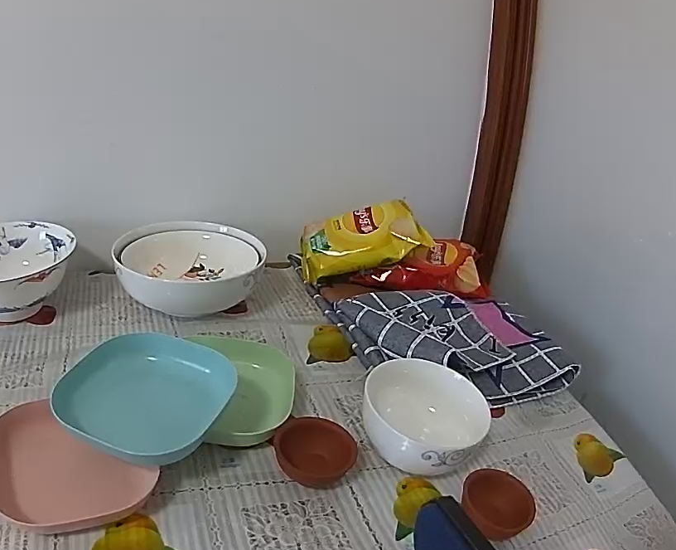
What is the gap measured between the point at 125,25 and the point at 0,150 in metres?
0.240

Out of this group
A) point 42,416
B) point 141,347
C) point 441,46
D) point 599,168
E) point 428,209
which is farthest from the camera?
point 428,209

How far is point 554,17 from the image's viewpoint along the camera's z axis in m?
0.720

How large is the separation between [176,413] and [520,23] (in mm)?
807

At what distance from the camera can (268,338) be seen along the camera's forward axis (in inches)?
22.95

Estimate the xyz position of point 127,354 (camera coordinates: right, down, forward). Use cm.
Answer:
(-19.5, 7.3, 44.1)

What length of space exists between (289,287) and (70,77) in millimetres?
422

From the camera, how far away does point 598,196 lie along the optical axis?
0.702 m

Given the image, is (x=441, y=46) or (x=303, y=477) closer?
(x=303, y=477)

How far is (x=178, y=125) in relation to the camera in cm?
66.5

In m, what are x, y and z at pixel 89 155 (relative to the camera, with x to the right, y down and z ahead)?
(-0.328, -0.174, 0.626)

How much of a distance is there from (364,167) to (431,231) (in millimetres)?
189

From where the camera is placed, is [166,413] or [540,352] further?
[540,352]

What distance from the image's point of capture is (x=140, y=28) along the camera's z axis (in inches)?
23.07

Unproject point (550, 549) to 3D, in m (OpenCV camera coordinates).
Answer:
(0.206, 0.227, 0.382)

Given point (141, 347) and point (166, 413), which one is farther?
point (141, 347)

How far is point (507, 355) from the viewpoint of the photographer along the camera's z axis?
1.976ft

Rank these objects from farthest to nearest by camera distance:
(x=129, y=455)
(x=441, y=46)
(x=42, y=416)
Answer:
(x=441, y=46) → (x=42, y=416) → (x=129, y=455)

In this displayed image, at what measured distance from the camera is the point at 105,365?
0.425m

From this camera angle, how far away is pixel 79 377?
1.302 feet

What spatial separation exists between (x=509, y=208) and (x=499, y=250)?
0.080 m

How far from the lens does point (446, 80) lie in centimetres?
80.7

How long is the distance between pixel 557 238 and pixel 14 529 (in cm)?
82.3
